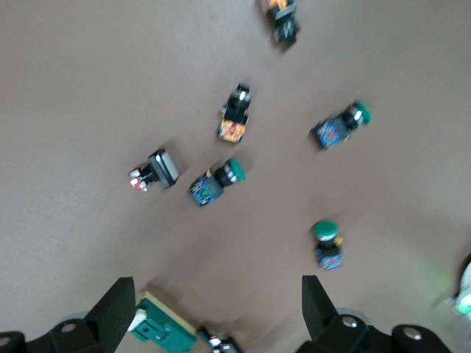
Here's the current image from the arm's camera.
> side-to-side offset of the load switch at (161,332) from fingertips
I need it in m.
left: 0.108 metres
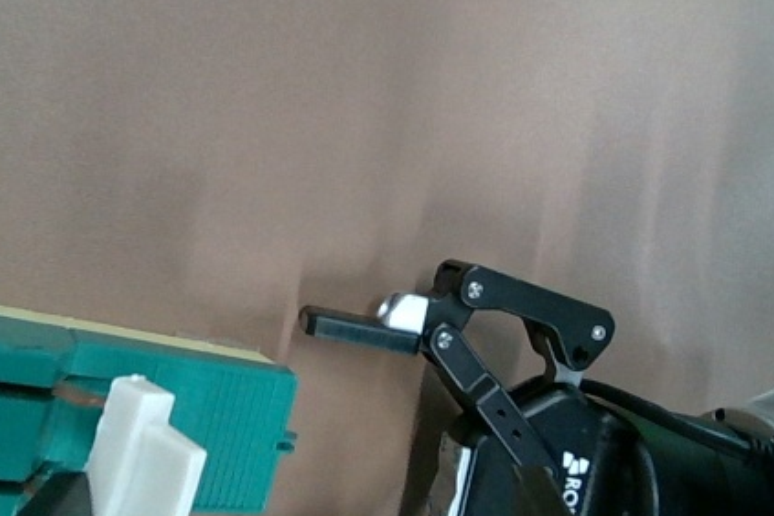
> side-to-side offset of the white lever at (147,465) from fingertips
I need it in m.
left: 0.031 metres
